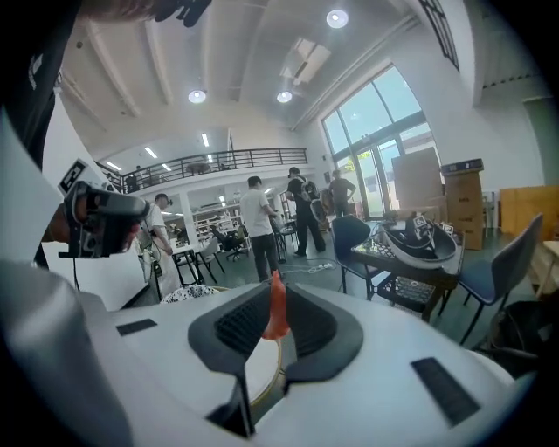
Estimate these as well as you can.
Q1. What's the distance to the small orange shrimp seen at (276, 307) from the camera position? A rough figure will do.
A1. 9 cm

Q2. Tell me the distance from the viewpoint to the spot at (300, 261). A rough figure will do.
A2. 238 cm

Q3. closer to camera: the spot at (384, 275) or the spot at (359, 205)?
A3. the spot at (384, 275)

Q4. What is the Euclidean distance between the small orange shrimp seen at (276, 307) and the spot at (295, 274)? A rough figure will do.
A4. 202 cm

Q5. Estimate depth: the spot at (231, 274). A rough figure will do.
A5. 241 cm

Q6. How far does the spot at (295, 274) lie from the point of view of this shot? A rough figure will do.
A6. 194 cm

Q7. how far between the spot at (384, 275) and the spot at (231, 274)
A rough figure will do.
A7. 246 cm

